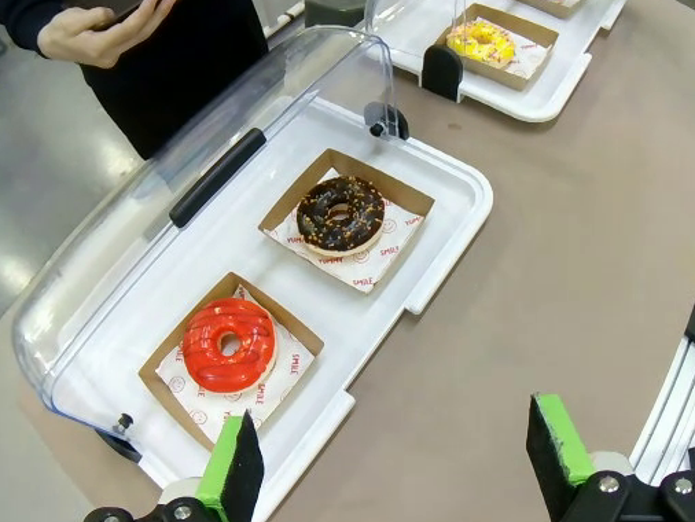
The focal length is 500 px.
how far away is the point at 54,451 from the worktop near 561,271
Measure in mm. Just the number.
597
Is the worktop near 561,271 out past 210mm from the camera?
Yes
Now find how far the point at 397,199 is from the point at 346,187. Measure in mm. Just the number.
57
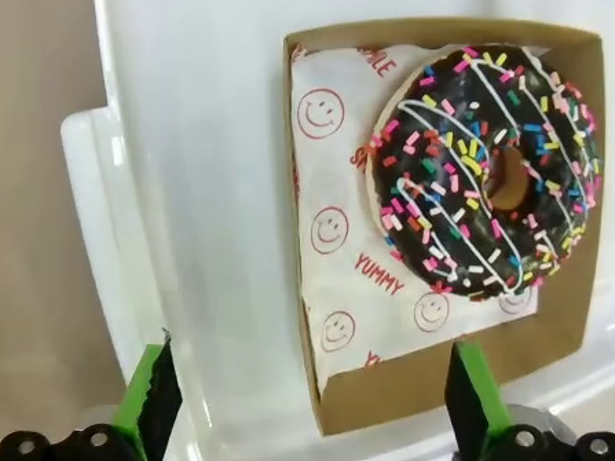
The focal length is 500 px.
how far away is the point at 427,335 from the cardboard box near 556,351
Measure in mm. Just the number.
64
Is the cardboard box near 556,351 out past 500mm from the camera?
No
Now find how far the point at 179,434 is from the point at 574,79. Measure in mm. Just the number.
210
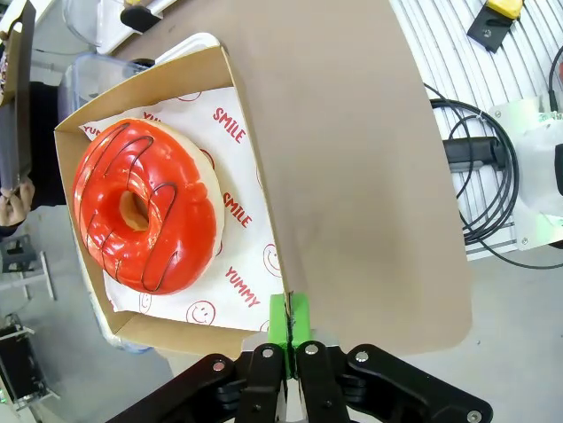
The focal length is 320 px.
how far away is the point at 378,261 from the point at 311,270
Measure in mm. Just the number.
93
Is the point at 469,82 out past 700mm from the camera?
No
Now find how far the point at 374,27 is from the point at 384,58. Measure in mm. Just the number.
48
